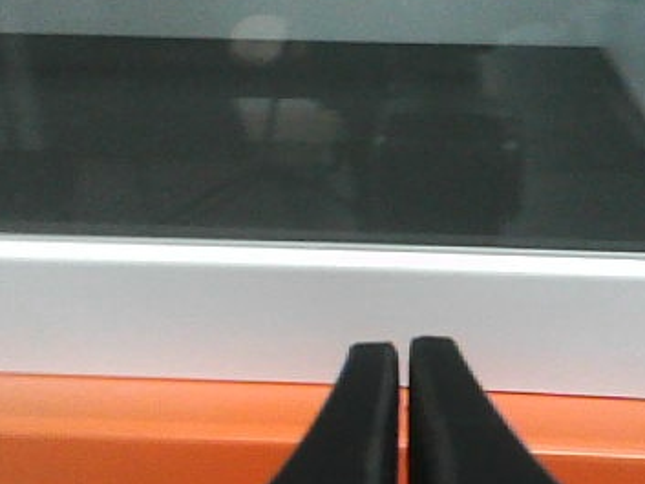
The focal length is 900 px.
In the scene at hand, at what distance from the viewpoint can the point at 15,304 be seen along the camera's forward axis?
23.3 cm

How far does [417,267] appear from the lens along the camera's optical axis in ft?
0.71

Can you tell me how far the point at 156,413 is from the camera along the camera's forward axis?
23.0 centimetres

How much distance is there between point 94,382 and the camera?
241mm

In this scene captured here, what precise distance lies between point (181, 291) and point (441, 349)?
0.12 m

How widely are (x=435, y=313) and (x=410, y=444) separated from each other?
4.67 inches

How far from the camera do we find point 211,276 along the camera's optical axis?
223 millimetres

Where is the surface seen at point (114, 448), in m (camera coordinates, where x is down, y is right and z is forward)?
(0.049, -0.049, 0.224)

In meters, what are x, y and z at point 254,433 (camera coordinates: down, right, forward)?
(0.046, -0.016, 0.222)

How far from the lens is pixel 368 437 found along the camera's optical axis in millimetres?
90

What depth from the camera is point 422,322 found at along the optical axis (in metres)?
0.22

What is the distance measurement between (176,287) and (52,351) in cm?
3.9

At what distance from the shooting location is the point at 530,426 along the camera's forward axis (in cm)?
22.0

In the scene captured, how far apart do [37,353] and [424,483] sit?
0.564ft

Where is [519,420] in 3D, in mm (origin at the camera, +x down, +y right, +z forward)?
(44, 48, 222)

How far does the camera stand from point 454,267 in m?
0.21

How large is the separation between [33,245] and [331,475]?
0.16 meters

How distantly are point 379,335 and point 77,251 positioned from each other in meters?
0.08
